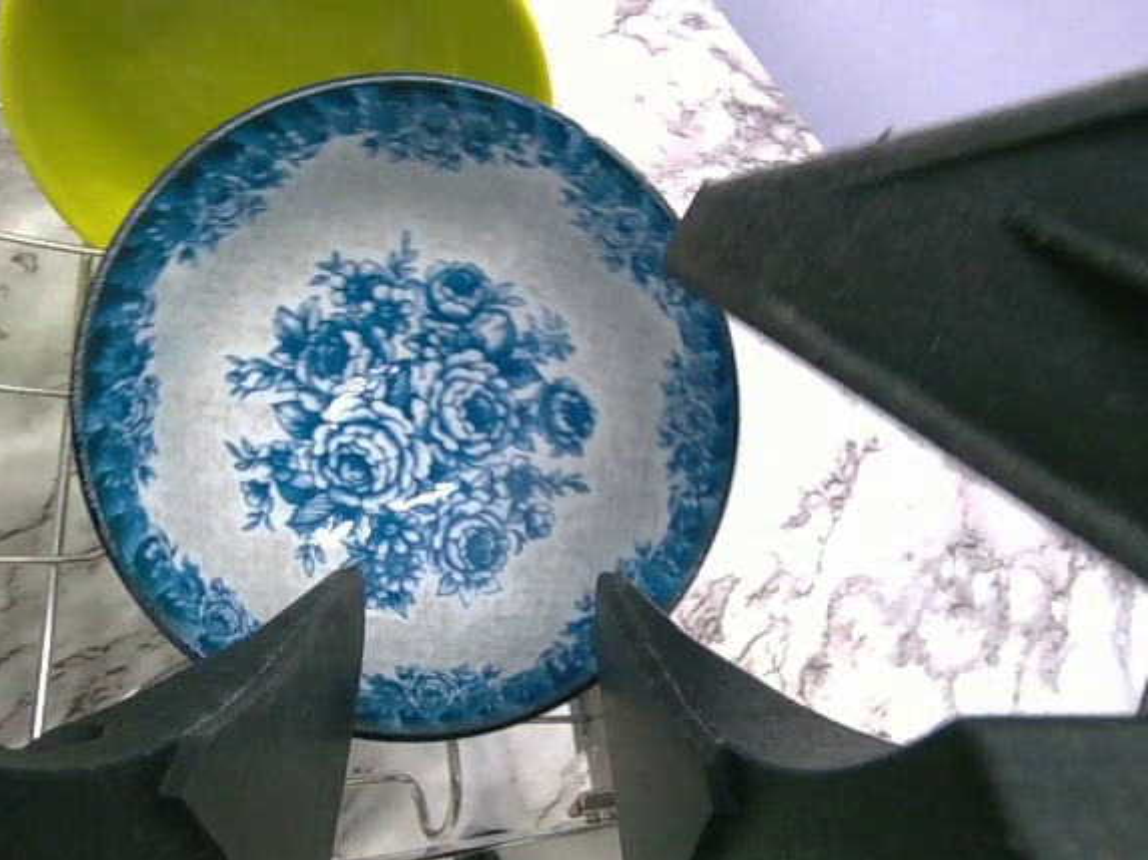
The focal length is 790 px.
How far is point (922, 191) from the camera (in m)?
0.080
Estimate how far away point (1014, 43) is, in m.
0.433
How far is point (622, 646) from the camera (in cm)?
11.1
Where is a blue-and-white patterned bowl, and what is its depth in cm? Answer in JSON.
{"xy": [389, 341], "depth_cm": 15.7}
